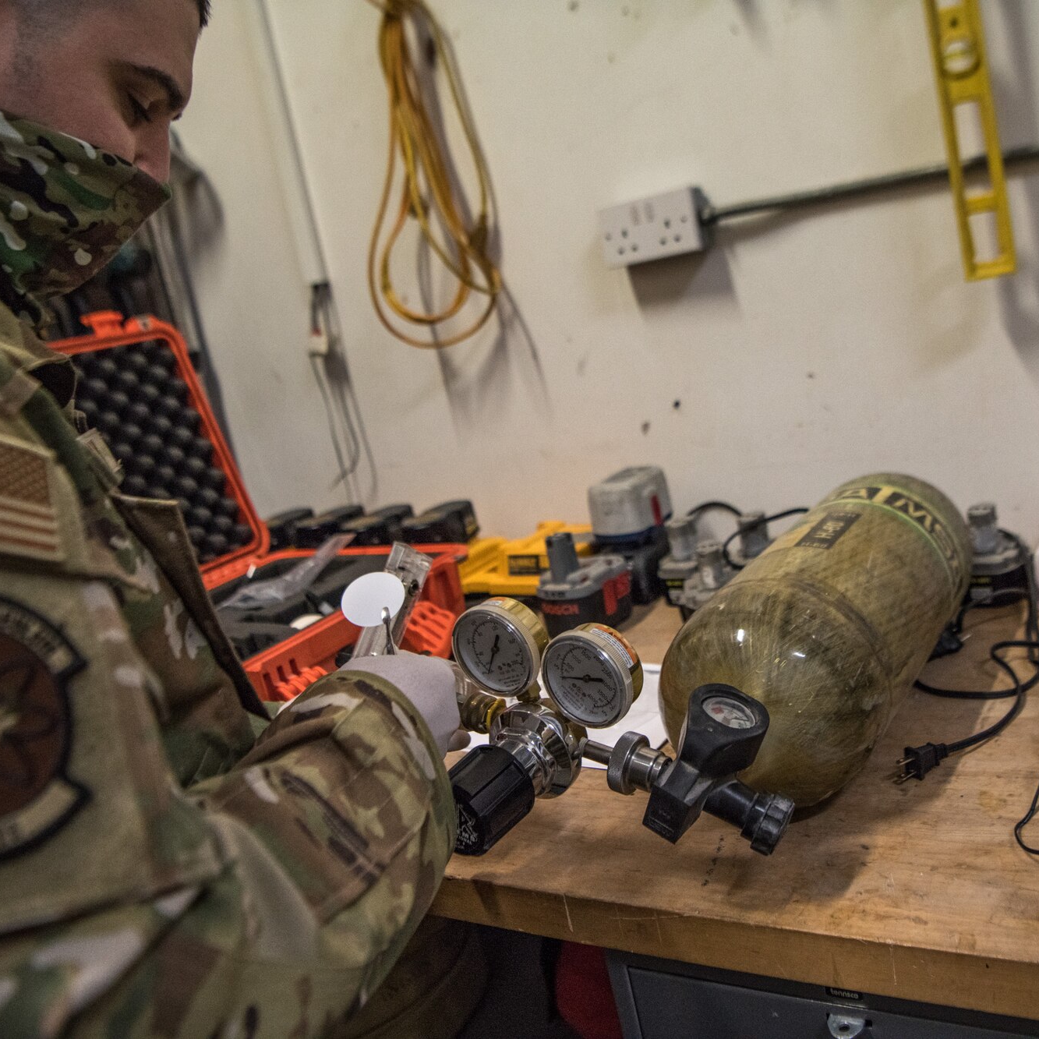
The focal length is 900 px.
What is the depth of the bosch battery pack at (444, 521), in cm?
143.2
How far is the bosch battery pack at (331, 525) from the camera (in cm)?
150.2
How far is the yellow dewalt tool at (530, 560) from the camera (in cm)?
134.6
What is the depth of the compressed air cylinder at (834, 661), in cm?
80.0
